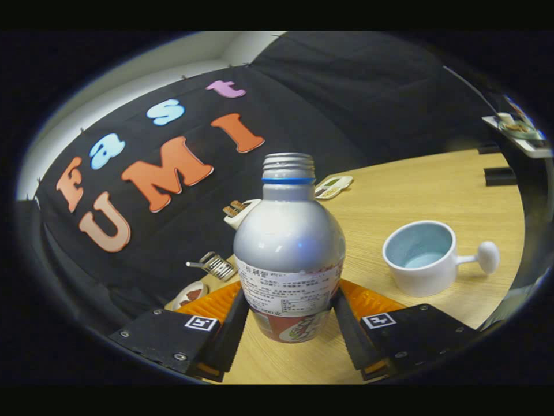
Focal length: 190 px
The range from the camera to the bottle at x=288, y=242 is 83 mm.
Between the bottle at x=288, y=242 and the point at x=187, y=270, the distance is 731 mm.
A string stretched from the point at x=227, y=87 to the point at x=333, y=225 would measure 850 mm.
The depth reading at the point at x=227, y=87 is 635 mm.
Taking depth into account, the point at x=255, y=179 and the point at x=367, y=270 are 575 mm apart.
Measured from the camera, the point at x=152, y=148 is 579 mm away.
